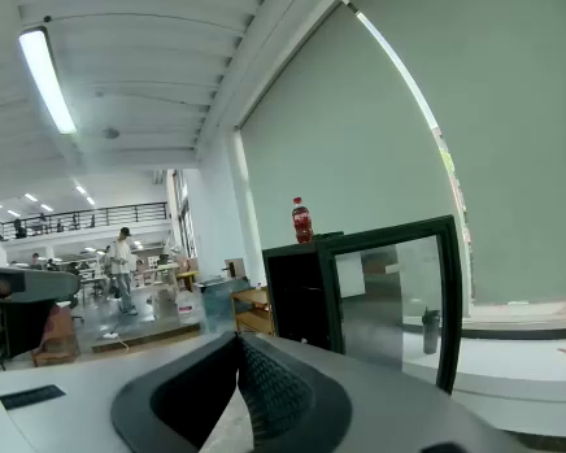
1. Of the bottle at pixel <301, 220> and the point at <248, 107>, which is a longer way from the camera? Tell me briefly.
Looks like the point at <248, 107>.
2. depth from camera for the point at <221, 286>
No need to be exact. Tell me briefly.
I'd estimate 183 centimetres.
3. Find the distance between the point at <373, 207> and the camera. No need to be exact. Tell me briefly.
It's about 119 centimetres away.
4. Is distance camera to the point at <322, 281> smaller than 34 centimetres? (yes/no)
No.
5. Please report the distance between the lens and the point at <327, 199>. No need to be exact. Tell me briefly.
Estimated at 146 centimetres.
6. What's the distance from my viewpoint to the point at <338, 314>? No need to be exact. Tell me briefly.
I'd say 48 centimetres.
7. At what distance from the camera does the point at <352, 342> appear? No need to be exact. Tell me briefly.
Estimated at 50 centimetres.
